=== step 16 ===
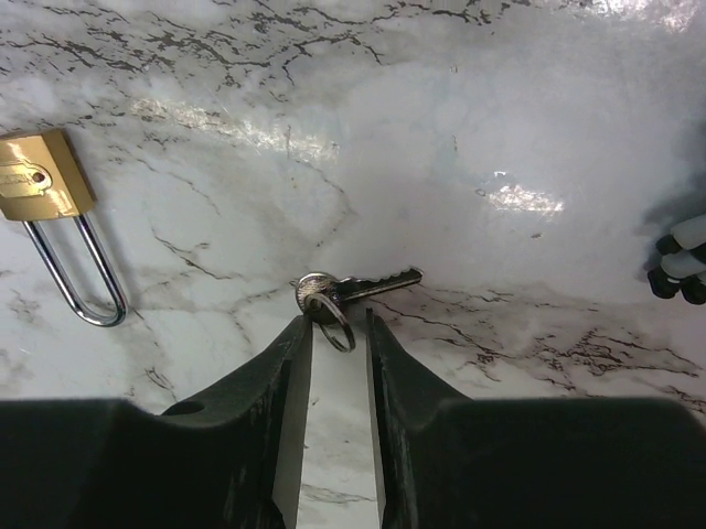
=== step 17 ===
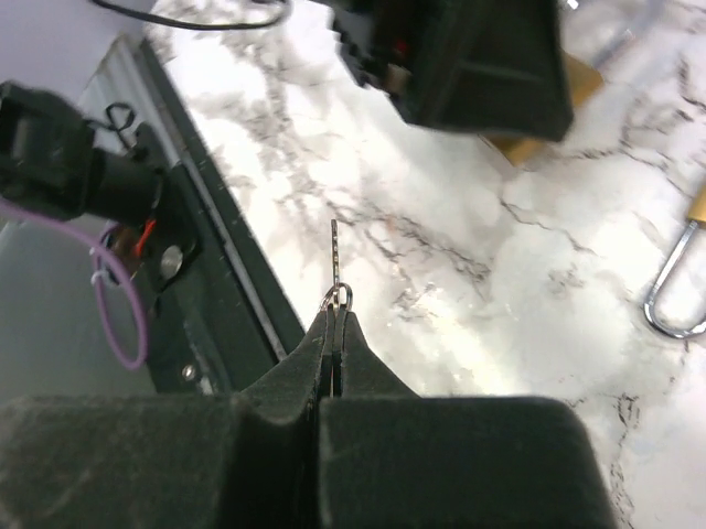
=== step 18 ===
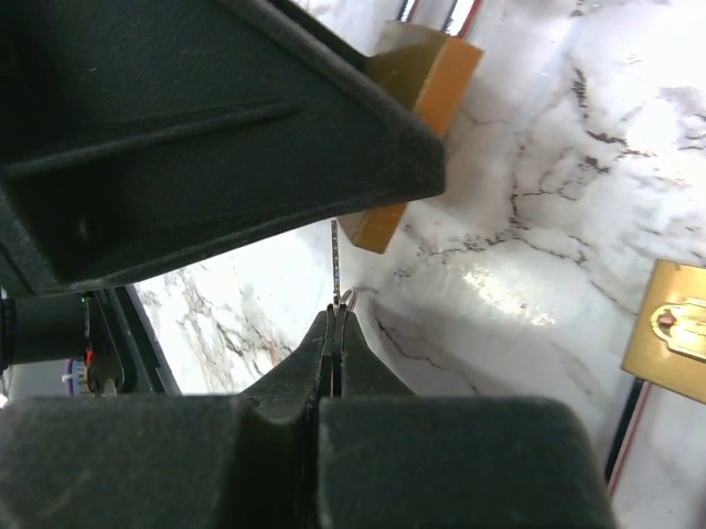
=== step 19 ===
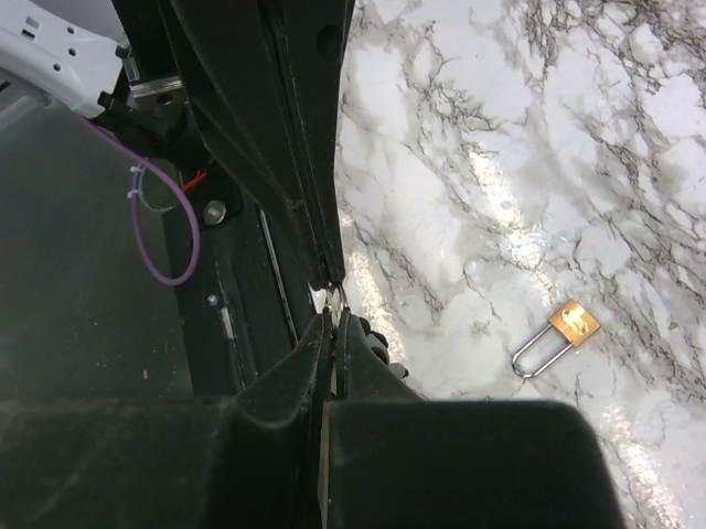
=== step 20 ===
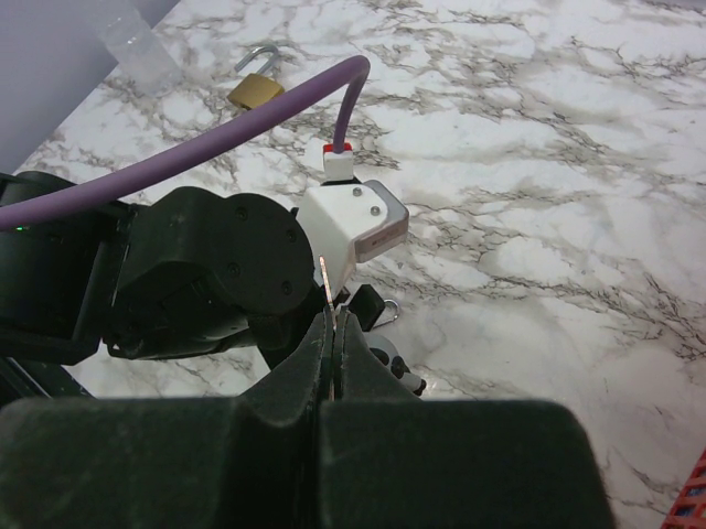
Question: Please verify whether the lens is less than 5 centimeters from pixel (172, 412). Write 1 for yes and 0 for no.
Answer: 1

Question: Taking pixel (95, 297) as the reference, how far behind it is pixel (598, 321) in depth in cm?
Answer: 18.5 centimeters.

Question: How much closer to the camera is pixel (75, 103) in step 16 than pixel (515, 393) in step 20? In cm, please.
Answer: 22.6 centimeters.

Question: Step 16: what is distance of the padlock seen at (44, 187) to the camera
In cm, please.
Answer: 13.1 centimeters.

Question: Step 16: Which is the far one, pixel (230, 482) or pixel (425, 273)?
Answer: Pixel (425, 273).

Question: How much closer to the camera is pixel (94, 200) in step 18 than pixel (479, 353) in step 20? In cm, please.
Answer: 29.2 centimeters.

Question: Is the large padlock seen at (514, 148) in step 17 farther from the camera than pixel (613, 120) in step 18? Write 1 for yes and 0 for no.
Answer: 1

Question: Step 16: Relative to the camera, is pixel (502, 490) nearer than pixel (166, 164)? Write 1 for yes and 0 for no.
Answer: 1

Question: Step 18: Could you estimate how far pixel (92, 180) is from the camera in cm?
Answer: 8.0 centimeters.

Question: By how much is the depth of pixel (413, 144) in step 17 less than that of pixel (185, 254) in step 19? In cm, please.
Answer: 23.4 centimeters.

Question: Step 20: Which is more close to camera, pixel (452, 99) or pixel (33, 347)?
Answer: Pixel (33, 347).

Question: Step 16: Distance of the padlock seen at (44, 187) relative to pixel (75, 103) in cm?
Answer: 2.8 centimeters.

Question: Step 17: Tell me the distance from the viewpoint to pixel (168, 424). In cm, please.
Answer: 3.3 centimeters.

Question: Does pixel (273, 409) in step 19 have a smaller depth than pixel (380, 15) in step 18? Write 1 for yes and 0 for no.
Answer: 1

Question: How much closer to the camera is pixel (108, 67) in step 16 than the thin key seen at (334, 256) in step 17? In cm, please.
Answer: 16.3 centimeters.

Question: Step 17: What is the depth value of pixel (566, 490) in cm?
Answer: 3.0 centimeters.

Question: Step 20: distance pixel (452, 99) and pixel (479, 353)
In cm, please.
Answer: 30.1 centimeters.

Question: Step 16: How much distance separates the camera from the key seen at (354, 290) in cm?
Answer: 14.5 centimeters.

